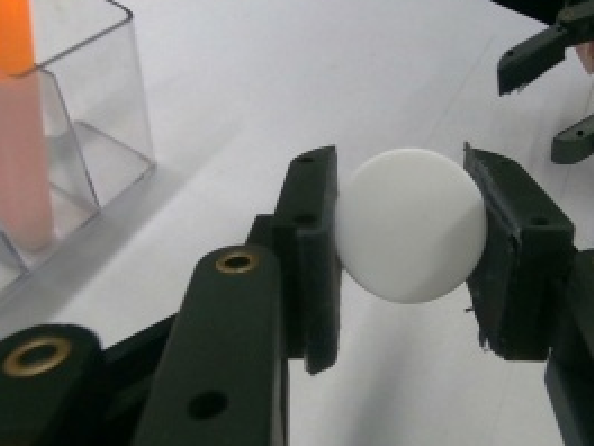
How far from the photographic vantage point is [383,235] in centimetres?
9.1

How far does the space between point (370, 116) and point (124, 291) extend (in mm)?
186

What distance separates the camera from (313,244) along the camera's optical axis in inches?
3.14

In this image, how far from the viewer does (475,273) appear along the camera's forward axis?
0.095 metres

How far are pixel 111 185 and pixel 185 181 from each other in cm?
3.7

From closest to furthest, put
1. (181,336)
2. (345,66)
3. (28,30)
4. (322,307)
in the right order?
(181,336)
(322,307)
(28,30)
(345,66)

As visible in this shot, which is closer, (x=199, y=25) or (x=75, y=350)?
(x=75, y=350)

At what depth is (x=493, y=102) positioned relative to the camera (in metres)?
0.348

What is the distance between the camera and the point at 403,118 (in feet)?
1.062

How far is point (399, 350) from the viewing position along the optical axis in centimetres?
22.0

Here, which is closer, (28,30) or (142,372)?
(142,372)

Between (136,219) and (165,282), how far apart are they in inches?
1.57

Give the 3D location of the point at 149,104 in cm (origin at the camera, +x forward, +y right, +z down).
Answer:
(30.5, -8.5, -7.0)

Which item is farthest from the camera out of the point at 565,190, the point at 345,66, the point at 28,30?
the point at 345,66

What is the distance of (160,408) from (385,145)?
27.2 cm

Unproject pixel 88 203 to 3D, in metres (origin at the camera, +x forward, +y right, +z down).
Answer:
(0.241, -0.095, -0.009)

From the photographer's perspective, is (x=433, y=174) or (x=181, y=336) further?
(x=433, y=174)

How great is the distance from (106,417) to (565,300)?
0.068m

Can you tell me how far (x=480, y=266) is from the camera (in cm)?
9.3

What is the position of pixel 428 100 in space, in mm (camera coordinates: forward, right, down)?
(340, 94, -87)

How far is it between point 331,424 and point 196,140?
0.570 ft

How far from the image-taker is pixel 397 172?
0.091 metres

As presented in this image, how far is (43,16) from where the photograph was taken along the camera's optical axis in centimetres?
23.1
